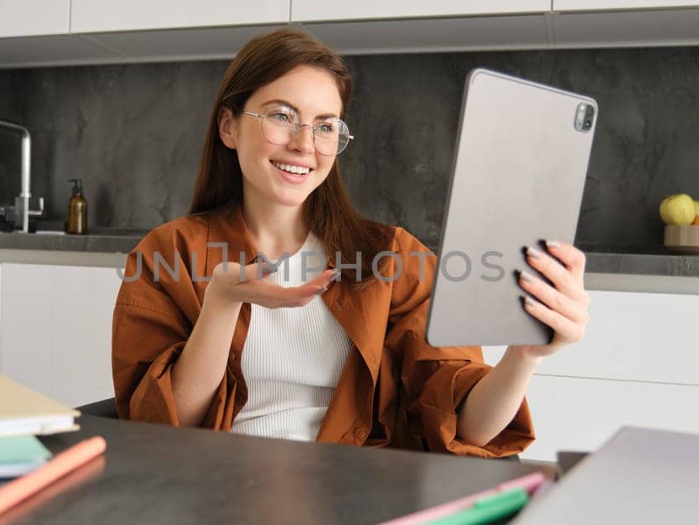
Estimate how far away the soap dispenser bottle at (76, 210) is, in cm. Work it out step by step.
Edges: (77, 179), (76, 234)
Actual span ≈ 17.7 cm
Apparent span = √((77 − 76)² + (234 − 179)²) = 55 px
Focal length ≈ 880 px
Distance = focal length × actual span ÷ apparent span = 880 × 17.7 ÷ 55 = 283.2 cm
